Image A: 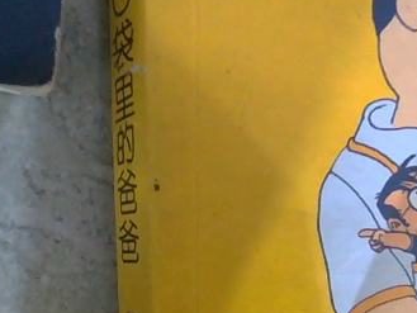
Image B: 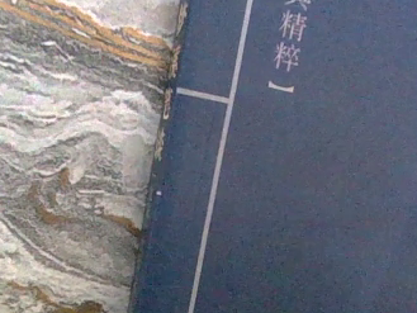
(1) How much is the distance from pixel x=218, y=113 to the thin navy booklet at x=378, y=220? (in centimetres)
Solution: About 3.6 centimetres.
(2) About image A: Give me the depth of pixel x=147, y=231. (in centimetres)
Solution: About 7.4 centimetres.
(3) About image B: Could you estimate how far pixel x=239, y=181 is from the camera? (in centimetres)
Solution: About 8.4 centimetres.
